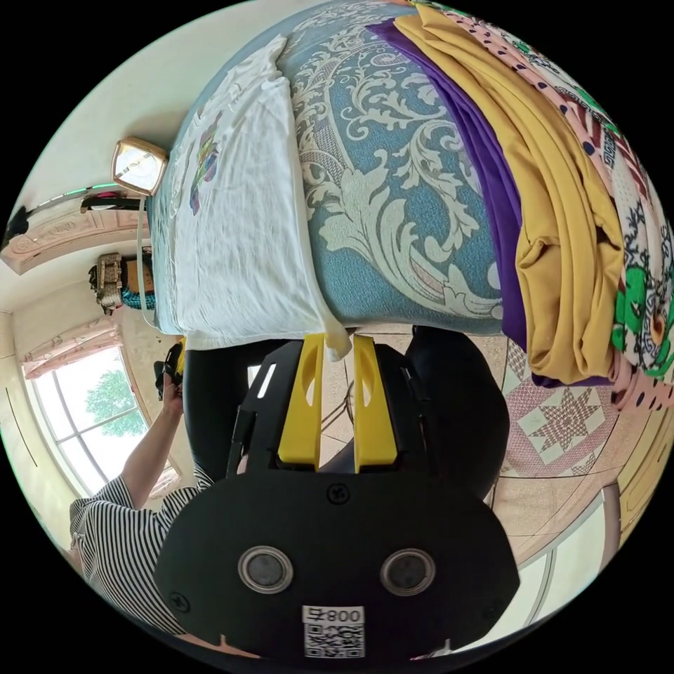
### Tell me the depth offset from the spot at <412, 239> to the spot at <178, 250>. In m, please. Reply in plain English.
The camera's distance to the spot at <178, 250> is greater than its distance to the spot at <412, 239> by 0.31 meters.

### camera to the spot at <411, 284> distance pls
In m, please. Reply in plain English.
The depth at the spot at <411, 284> is 0.12 meters.

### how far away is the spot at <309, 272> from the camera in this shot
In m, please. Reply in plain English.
The estimated depth of the spot at <309, 272> from the camera is 0.16 meters.

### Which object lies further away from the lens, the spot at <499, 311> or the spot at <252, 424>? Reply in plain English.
For the spot at <499, 311> versus the spot at <252, 424>, the deeper object is the spot at <499, 311>.

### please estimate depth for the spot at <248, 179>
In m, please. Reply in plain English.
The photo places the spot at <248, 179> at a depth of 0.19 meters.

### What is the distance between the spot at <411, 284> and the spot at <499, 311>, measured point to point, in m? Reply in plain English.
The 3D distance between the spot at <411, 284> and the spot at <499, 311> comes to 0.06 meters.

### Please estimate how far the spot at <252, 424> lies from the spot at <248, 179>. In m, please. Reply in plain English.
The segment joining the spot at <252, 424> and the spot at <248, 179> has a length of 0.28 meters.

